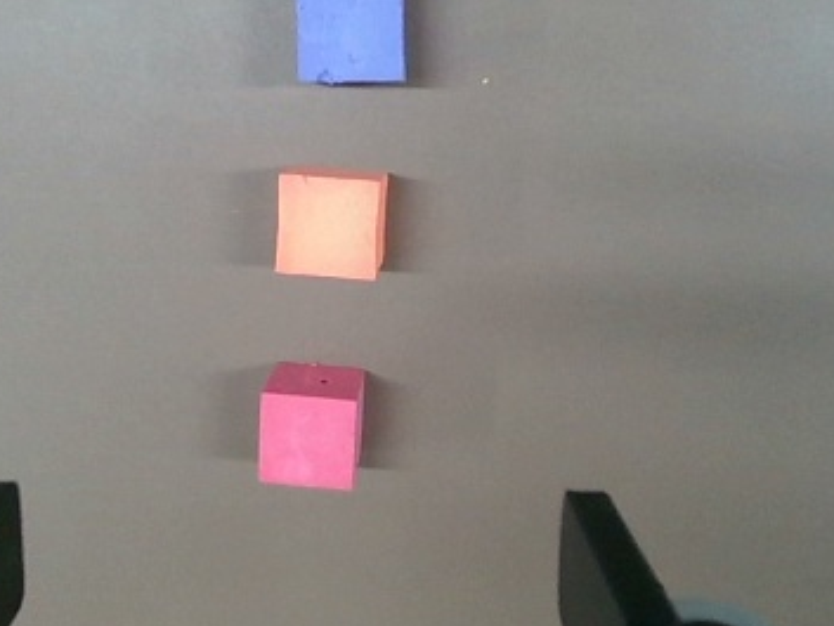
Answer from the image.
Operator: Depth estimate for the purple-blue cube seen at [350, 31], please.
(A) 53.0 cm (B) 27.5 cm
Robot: (A)
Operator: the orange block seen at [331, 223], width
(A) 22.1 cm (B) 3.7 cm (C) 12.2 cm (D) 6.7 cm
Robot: (D)
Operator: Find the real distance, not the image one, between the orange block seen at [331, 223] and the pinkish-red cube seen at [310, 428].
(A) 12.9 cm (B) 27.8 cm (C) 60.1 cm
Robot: (A)
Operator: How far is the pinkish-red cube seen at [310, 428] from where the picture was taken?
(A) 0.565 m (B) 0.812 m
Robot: (A)
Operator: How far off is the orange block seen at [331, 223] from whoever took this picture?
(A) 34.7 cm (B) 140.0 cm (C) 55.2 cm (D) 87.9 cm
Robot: (C)
